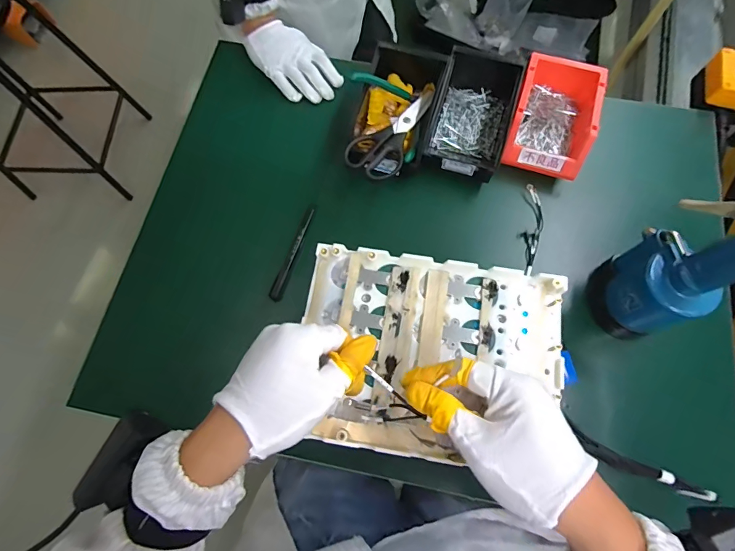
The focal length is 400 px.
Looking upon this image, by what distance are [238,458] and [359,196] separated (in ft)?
1.301

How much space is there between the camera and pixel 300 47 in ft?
2.086

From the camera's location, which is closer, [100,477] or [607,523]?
[607,523]

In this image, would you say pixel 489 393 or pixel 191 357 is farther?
pixel 191 357

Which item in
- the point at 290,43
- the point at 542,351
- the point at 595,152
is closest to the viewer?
the point at 542,351

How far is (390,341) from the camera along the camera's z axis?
0.366 metres

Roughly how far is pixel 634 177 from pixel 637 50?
0.741 metres

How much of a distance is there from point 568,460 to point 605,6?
2032mm

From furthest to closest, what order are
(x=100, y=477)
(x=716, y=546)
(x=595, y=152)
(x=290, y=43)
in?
1. (x=595, y=152)
2. (x=290, y=43)
3. (x=100, y=477)
4. (x=716, y=546)

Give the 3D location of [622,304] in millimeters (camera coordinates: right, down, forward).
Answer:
(295, 34, 467)

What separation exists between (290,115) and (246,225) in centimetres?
19.2

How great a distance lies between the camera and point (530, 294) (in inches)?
15.02

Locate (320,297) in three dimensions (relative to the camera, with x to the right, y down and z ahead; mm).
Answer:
(-45, 21, 383)

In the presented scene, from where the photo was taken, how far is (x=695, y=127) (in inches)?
26.07

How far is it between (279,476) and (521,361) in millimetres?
386

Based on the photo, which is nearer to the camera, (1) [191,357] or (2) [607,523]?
(2) [607,523]

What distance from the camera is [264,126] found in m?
0.641

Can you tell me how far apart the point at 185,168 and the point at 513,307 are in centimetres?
50.1

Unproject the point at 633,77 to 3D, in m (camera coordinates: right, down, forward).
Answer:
(0.823, -0.613, 1.249)

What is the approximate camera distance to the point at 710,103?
2.089ft

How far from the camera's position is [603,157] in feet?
2.627

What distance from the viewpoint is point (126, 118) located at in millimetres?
1547

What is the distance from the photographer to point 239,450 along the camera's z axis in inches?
11.20
